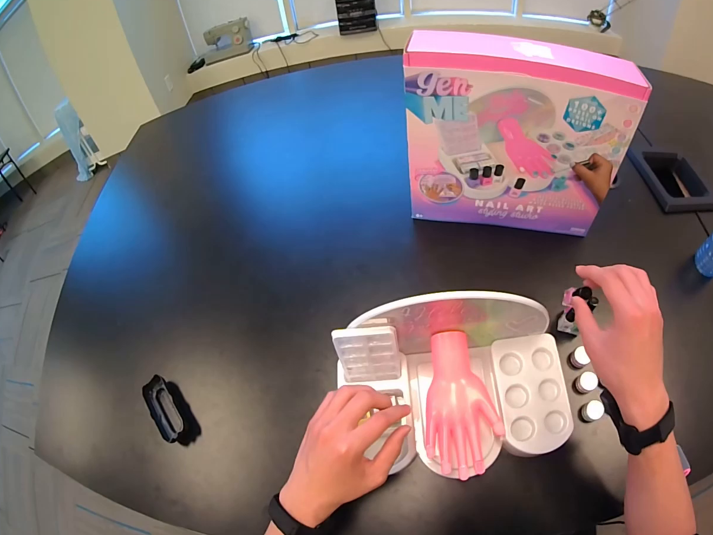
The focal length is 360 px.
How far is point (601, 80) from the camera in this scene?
312 millimetres

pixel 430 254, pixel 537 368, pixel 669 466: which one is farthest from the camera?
pixel 430 254

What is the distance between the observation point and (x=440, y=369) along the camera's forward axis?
407 mm

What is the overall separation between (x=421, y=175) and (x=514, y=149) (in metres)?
0.147

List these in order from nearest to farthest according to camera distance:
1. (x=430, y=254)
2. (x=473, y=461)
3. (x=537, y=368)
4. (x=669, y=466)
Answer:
(x=669, y=466) → (x=473, y=461) → (x=537, y=368) → (x=430, y=254)

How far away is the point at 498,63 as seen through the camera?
0.345m

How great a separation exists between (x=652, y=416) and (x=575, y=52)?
1.407 feet

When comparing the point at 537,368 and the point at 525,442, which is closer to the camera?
the point at 525,442

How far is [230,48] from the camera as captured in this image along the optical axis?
7.024ft

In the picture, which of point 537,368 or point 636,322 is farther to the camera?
point 537,368

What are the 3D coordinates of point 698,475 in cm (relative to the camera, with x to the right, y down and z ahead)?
(51.8, 34.3, 30.6)

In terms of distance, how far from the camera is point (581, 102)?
0.344 metres

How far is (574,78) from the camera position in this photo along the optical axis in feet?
1.064

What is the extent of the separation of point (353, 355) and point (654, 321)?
0.328 m

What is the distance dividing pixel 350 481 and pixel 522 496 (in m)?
0.254

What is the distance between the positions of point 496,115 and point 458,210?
196 millimetres

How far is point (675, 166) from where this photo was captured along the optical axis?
63.2cm

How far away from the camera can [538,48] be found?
34.3cm

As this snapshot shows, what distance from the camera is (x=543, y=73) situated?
334 millimetres

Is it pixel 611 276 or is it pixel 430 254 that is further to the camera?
pixel 430 254

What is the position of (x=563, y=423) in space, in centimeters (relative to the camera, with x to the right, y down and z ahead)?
(24.4, 19.4, 35.9)

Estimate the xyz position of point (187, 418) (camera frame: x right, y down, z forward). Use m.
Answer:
(-0.275, 0.226, 0.488)

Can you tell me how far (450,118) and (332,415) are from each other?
1.223ft
